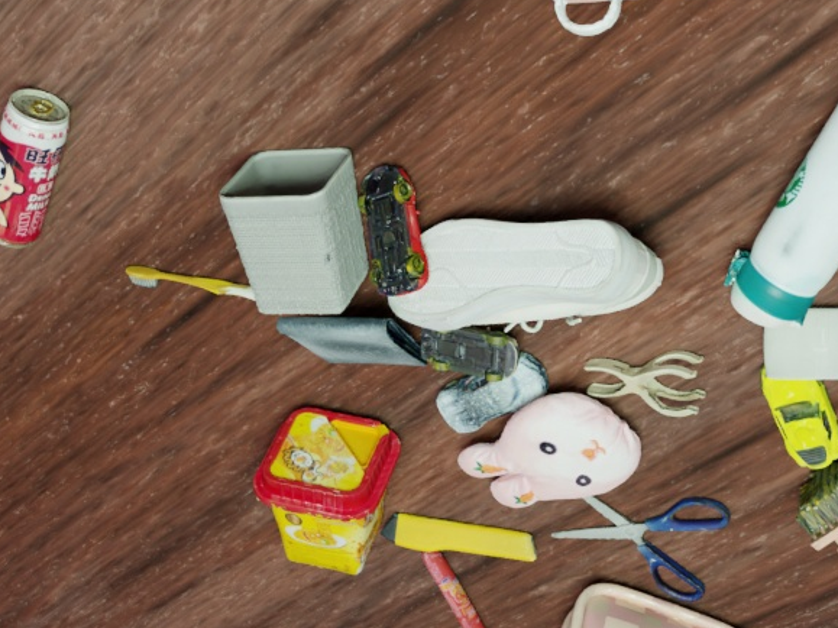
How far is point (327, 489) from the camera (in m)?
1.166
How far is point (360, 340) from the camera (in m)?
1.124
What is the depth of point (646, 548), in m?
1.210
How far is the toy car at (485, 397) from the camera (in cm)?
116.4
